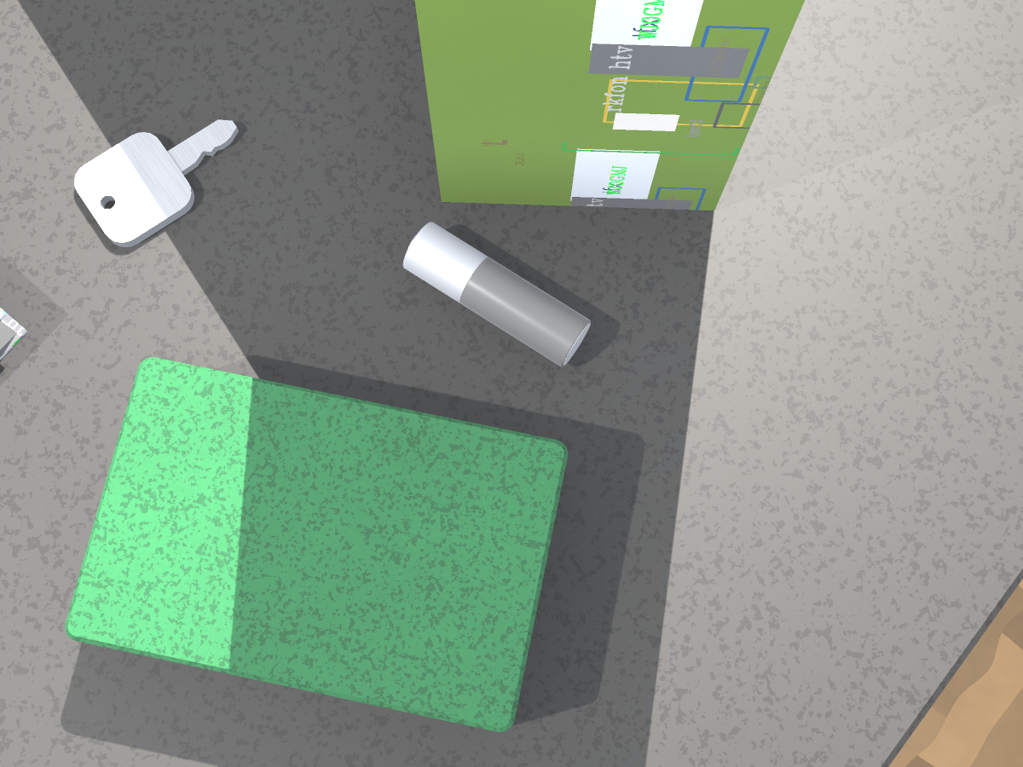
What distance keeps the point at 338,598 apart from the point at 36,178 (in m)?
0.149

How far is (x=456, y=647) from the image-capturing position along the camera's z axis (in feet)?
0.977

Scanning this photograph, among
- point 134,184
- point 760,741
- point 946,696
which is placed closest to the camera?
point 760,741

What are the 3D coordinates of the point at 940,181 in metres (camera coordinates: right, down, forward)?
(0.117, -0.055, 0.355)

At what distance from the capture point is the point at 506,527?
11.98 inches

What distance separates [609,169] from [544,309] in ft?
0.128

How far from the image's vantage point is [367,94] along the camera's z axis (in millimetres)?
361

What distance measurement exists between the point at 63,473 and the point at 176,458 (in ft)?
0.152

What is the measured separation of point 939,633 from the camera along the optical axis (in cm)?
32.7

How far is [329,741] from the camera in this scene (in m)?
0.320

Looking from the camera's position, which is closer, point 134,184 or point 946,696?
point 134,184

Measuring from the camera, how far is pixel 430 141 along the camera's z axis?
0.358 m

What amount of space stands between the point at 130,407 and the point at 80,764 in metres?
0.089

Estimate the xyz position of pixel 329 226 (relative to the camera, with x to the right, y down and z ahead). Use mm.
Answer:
(-49, -43, 352)

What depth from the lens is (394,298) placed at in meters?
0.347

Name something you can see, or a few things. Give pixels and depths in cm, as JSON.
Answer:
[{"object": "battery", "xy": [496, 293], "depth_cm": 33.3}]

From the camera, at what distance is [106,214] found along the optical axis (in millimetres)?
348

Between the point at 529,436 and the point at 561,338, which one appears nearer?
the point at 529,436
